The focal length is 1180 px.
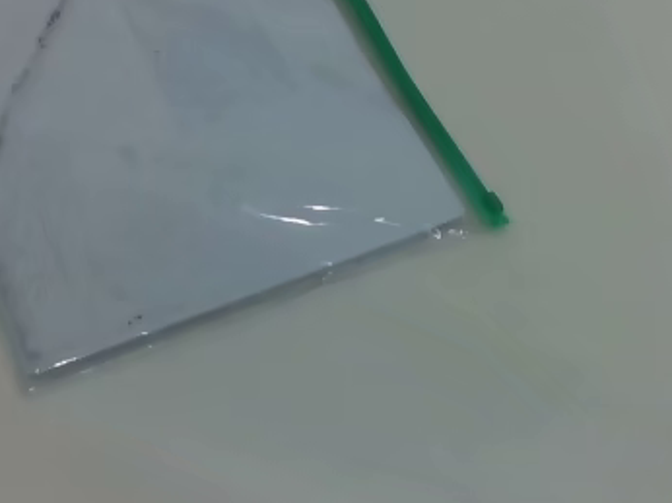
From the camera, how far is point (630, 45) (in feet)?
2.09

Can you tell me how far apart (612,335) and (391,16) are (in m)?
0.22

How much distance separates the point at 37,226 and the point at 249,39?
0.15m

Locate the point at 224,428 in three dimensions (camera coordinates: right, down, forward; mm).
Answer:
(-47, 75, 500)

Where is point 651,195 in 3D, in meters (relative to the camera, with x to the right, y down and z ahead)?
(0.155, -0.028, 0.581)

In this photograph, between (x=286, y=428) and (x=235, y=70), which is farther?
(x=235, y=70)

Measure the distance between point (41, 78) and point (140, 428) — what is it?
20.2cm

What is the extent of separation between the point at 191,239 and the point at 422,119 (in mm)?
136

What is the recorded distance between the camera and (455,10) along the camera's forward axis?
0.64 metres

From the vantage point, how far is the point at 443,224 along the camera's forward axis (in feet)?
1.85

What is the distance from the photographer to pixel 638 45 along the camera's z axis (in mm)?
637

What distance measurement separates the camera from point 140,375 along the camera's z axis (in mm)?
512

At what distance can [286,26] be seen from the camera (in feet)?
2.06

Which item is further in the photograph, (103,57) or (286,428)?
(103,57)

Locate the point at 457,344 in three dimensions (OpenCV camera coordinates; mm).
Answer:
(55, 42, 529)

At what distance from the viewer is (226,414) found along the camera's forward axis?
504 millimetres

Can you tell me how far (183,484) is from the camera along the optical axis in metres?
0.49

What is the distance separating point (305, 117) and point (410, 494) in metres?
0.20

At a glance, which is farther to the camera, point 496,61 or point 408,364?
point 496,61

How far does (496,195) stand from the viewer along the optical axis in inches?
22.71

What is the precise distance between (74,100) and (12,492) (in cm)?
20.7
